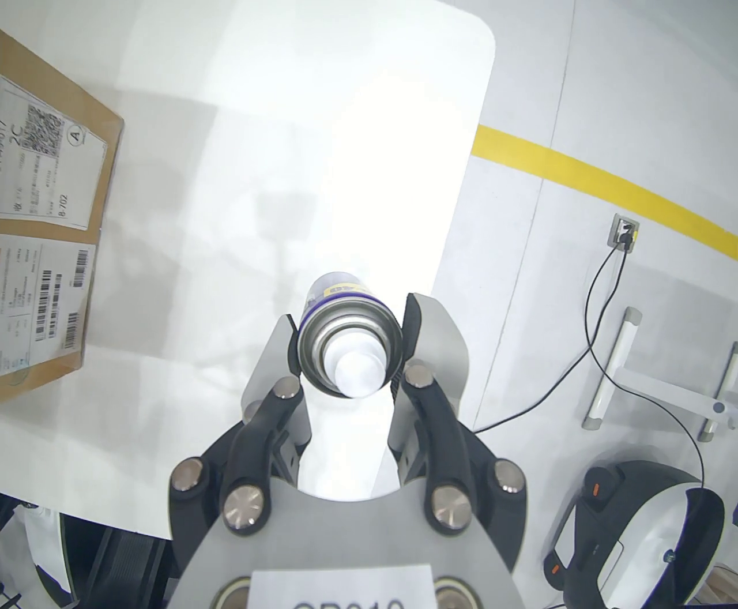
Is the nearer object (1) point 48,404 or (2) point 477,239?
(1) point 48,404

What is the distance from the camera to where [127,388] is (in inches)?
10.71

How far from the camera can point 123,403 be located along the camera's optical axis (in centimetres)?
27.4

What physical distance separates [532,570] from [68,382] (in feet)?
5.141

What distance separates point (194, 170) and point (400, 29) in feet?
0.753

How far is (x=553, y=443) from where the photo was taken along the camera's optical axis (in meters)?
0.992

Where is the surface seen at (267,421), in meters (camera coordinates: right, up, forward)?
(-0.027, -0.031, 0.082)

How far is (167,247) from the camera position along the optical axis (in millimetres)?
251

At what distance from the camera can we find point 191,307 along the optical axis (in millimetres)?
263

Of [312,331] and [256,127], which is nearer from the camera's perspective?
[312,331]

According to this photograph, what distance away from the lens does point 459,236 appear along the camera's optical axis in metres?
0.872

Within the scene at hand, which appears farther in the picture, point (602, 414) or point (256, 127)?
point (602, 414)

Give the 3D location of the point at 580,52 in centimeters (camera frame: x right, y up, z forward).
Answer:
(78.3, 93.2, 84.4)

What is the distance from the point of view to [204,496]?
67mm

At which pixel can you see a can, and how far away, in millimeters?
(346, 330), 106 millimeters

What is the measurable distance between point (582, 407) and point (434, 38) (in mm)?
1214

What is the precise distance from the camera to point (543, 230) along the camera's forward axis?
0.904 metres

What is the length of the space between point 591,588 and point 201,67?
1.634 metres
